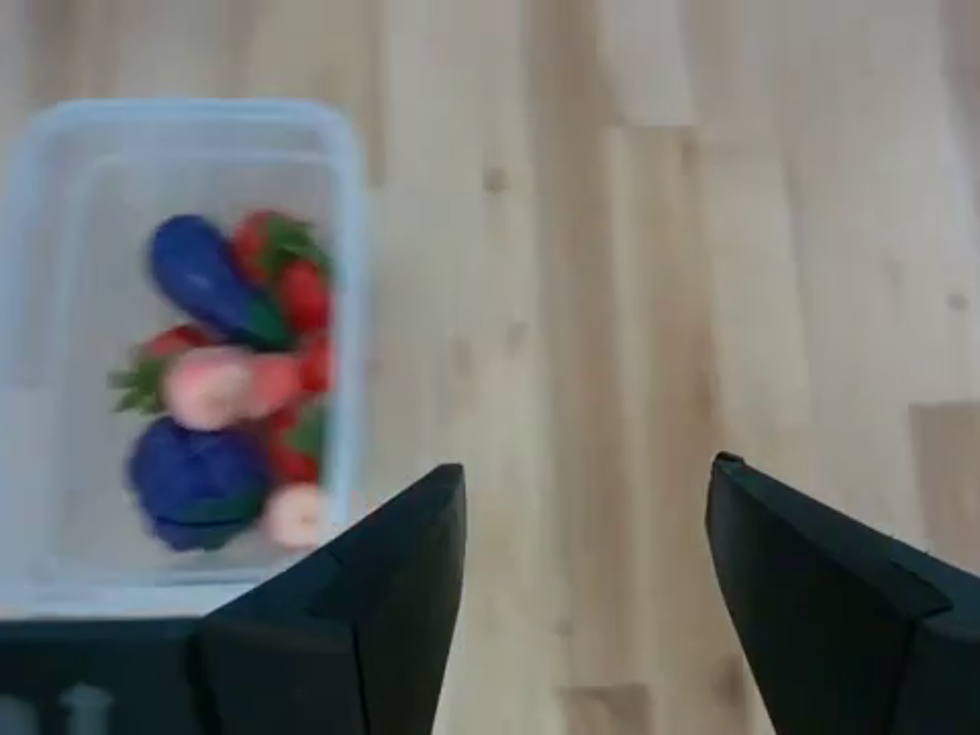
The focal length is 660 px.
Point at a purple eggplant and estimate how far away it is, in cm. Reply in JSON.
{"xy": [199, 278], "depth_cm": 27.2}
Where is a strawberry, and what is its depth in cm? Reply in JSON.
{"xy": [135, 380], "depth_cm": 26.8}
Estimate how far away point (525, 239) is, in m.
0.314
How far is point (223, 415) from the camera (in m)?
0.258
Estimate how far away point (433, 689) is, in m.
0.086
